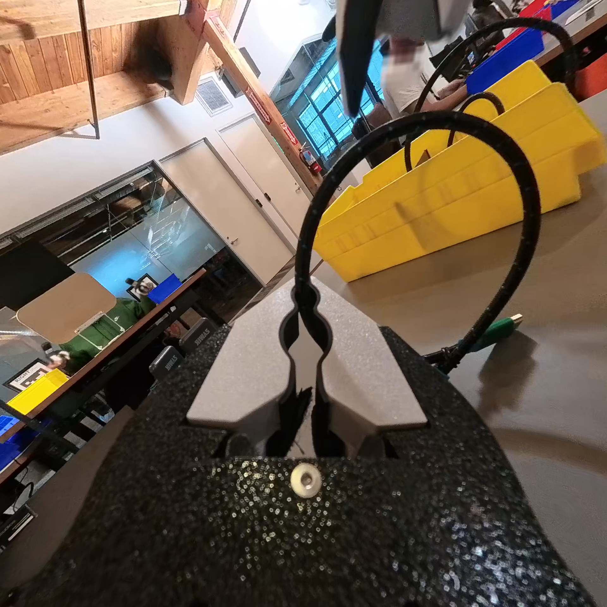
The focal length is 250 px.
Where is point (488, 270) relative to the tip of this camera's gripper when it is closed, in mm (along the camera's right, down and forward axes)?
(168, -15, 80)

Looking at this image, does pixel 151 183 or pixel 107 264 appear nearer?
pixel 107 264

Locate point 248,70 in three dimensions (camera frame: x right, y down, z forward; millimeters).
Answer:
(-667, -2836, 3097)

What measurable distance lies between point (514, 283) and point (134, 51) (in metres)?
5.08

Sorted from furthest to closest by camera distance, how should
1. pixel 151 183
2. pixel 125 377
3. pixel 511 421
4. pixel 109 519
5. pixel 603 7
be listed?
pixel 151 183
pixel 125 377
pixel 603 7
pixel 511 421
pixel 109 519

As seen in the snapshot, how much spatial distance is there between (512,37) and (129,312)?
3067mm

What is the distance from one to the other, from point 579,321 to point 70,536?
0.764 ft

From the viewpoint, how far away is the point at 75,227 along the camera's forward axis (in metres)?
3.12

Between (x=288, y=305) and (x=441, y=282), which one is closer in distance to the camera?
(x=288, y=305)

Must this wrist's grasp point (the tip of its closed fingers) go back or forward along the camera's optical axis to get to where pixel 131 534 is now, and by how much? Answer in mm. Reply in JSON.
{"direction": "back", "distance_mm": 109}

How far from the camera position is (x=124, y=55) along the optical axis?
3.24 metres

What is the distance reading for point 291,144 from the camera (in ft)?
10.94

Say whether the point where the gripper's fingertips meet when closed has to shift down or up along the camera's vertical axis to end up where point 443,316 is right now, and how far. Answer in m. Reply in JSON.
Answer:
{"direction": "down", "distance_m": 0.027}

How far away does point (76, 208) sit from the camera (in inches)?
123.80

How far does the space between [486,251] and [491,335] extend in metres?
0.13

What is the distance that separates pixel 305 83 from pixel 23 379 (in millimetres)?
5899

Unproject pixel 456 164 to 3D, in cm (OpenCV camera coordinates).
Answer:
(14.2, -12.9, 23.7)

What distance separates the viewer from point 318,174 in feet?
11.65

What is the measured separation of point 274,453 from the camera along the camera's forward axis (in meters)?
0.21

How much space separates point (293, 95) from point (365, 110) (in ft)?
6.50

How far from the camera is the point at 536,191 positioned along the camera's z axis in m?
0.11

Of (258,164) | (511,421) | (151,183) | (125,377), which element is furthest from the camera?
(258,164)

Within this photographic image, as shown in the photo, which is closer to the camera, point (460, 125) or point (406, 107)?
point (460, 125)

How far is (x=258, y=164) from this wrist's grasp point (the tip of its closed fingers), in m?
5.20

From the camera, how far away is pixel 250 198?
4.48 metres

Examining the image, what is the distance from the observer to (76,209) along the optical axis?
3.14 m

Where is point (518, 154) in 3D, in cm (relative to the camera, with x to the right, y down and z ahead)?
(8.6, -6.0, 10.2)
